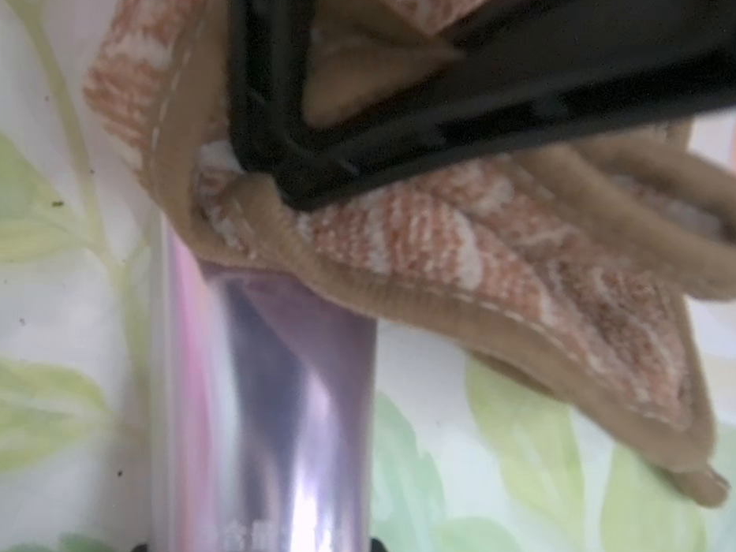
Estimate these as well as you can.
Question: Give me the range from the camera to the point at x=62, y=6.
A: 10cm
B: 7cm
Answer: A

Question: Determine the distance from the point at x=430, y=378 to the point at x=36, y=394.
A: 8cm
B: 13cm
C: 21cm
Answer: A

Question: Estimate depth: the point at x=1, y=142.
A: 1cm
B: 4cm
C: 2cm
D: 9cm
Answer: D

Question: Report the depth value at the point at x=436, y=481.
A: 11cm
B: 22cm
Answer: A

